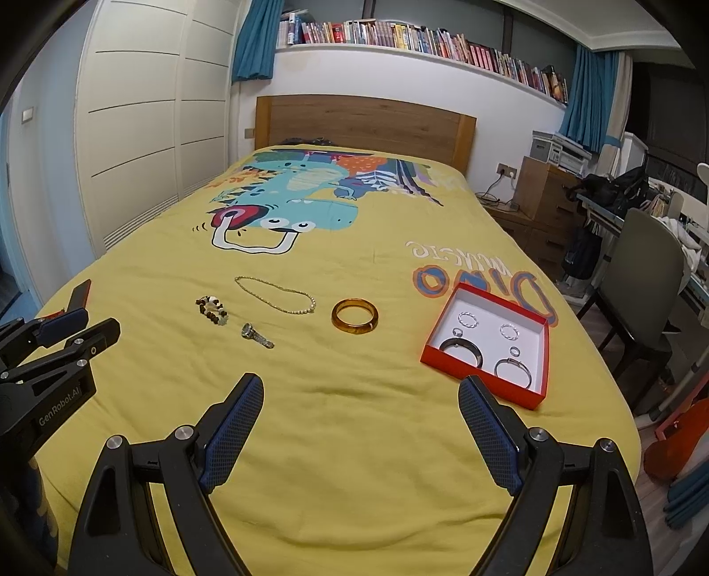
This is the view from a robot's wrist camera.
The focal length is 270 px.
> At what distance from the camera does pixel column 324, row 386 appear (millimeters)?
Pixel column 324, row 386 sits about 347 millimeters away.
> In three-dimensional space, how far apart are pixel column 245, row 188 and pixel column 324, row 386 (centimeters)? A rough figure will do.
My estimate is 99 centimeters.
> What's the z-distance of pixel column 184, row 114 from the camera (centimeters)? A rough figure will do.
That's 107 centimeters.
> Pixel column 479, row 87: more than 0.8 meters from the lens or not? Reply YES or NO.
YES
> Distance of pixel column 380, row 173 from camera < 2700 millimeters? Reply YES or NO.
YES
